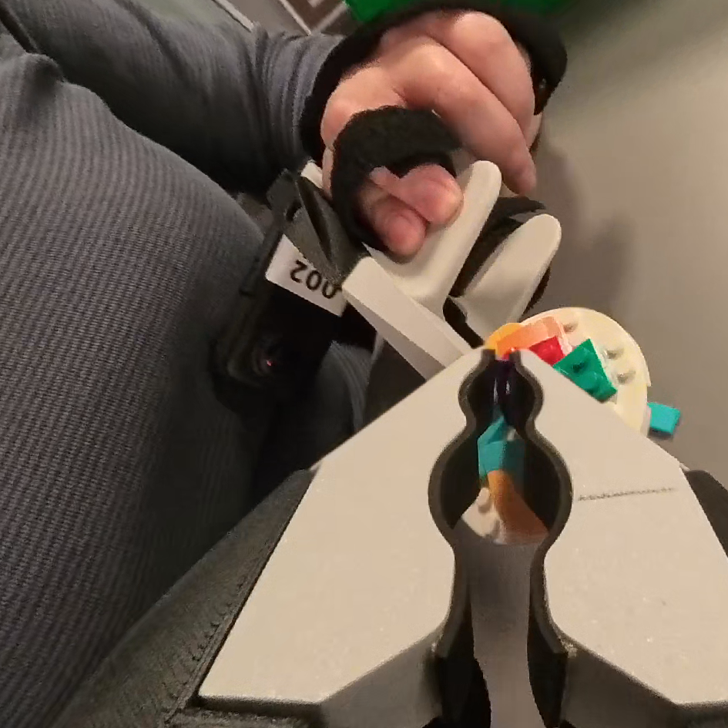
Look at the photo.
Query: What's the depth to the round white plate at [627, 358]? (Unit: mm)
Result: 135 mm
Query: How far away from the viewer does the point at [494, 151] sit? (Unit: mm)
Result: 218 mm
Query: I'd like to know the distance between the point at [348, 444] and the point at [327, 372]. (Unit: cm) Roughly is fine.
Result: 27 cm
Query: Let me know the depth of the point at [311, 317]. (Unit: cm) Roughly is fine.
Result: 30 cm
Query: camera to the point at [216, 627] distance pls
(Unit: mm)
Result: 76 mm
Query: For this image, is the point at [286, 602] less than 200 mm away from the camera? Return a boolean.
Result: True
